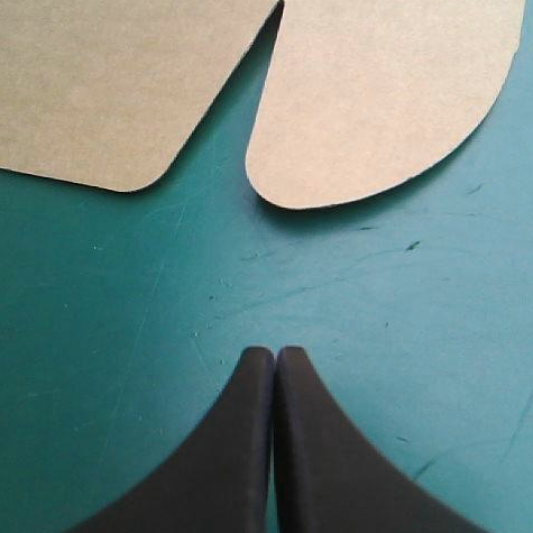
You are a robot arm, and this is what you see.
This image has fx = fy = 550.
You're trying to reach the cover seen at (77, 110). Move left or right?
left
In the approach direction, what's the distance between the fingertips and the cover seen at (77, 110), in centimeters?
around 14.6 cm
